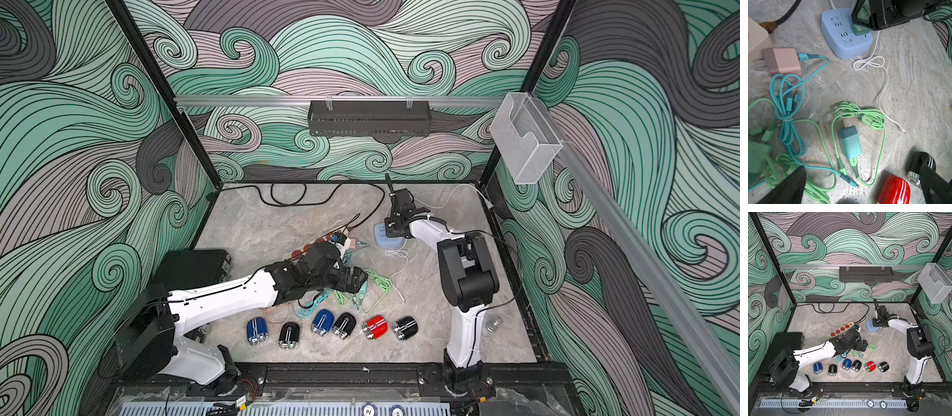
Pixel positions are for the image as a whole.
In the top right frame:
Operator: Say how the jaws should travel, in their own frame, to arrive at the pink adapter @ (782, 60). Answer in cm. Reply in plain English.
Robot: You'd move 13.0 centimetres to the left, 6.3 centimetres up and 13.3 centimetres forward.
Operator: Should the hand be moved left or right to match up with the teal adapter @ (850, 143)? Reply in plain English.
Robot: Confirmed: left.
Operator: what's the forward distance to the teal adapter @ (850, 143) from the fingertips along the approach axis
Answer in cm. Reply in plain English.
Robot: Approximately 7.5 centimetres.
